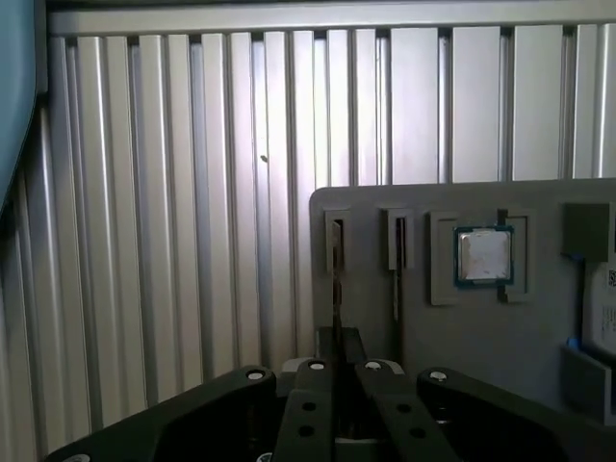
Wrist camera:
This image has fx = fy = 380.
the square silver processor chip observed depth - 9 in
